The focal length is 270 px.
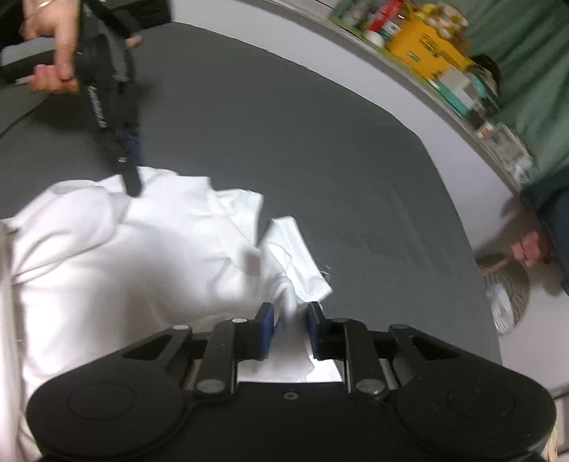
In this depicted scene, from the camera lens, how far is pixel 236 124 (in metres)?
0.362

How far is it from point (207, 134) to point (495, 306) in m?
1.433

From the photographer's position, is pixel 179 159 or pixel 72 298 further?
pixel 179 159

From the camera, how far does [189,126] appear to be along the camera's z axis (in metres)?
0.317

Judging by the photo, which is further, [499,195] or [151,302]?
[499,195]

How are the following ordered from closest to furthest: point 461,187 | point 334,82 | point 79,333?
point 79,333, point 334,82, point 461,187

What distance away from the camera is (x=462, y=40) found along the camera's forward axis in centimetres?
80.5

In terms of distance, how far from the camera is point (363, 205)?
39.6cm

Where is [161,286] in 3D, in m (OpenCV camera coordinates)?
(-0.088, 0.038, 0.178)

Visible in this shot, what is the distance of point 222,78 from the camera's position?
417 millimetres

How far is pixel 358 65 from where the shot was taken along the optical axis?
2.153ft

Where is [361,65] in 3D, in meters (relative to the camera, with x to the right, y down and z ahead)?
(0.215, -0.475, 0.656)

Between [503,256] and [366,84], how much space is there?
1278 mm

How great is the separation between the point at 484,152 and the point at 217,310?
45.72 inches

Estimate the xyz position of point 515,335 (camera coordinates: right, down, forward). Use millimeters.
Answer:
(1338, 584, 1072)

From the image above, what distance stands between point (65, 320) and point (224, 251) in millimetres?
140

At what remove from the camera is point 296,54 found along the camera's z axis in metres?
0.638

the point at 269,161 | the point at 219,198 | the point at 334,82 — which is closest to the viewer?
the point at 219,198

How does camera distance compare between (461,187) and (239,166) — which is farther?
(461,187)

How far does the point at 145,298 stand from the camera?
166 mm

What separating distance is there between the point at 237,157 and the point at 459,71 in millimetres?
1172

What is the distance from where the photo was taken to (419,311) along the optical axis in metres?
0.331

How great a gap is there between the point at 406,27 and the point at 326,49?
60.1 cm
